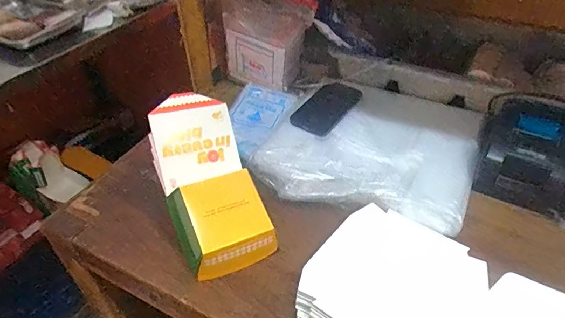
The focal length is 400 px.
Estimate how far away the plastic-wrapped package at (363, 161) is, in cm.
65.5
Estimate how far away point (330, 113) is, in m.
0.731
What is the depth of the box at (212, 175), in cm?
53.4
